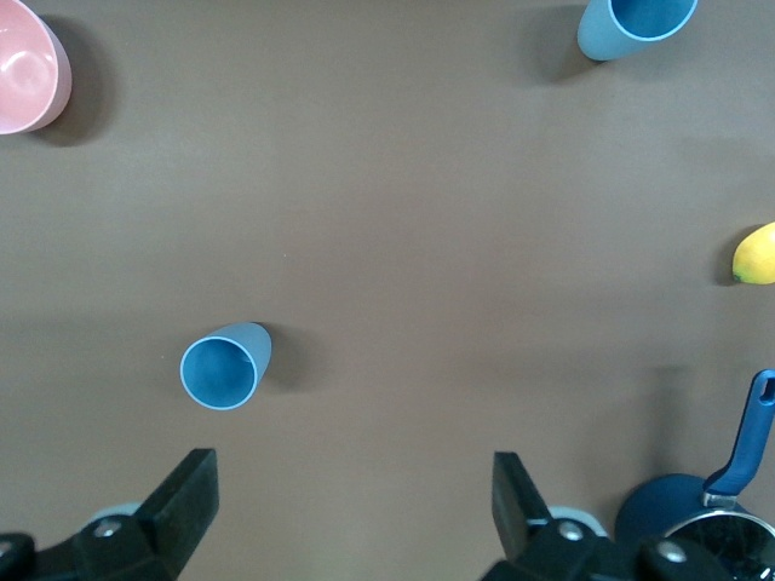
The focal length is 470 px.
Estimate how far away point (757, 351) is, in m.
0.560
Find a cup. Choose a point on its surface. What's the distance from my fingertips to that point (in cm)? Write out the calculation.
Where the fingertips would meet: pixel (359, 462), depth ≈ 16.4 cm
Cup: pixel (224, 366), depth ≈ 53.5 cm
Ahead = object depth − fingertip depth = 53.5 − 16.4 = 37.1 cm
Right of the fingertips ≈ -17.9 cm
Down from the fingertips ≈ 2.5 cm
Distance = √(ahead² + right² + down²) = √(37.1² + (-17.9)² + 2.5²) = 41.3 cm
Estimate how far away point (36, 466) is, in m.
0.607
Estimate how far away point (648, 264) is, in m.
0.543
